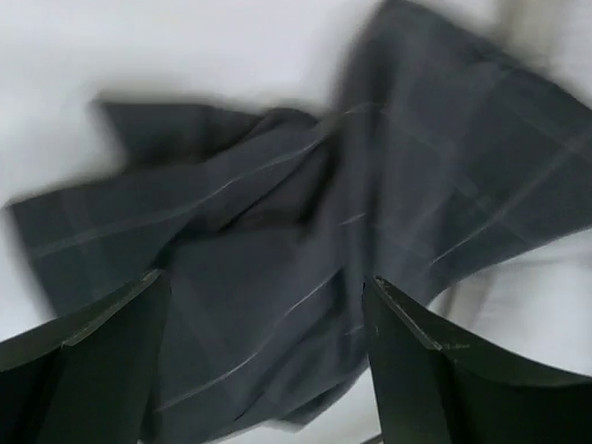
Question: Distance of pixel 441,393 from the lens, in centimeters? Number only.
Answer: 7.5

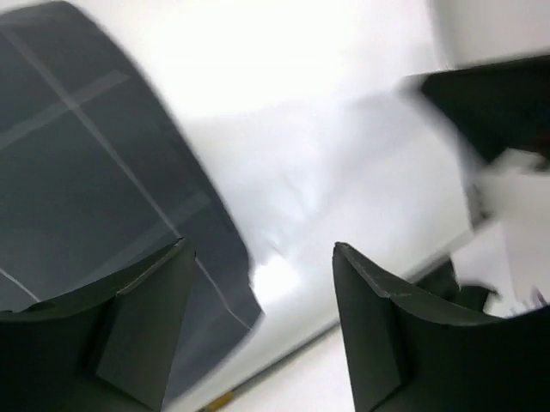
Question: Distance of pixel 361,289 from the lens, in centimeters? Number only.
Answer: 9.9

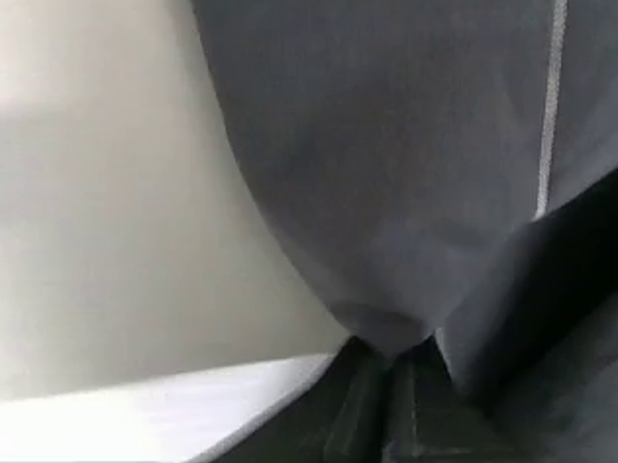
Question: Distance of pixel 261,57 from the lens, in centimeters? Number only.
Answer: 10.6

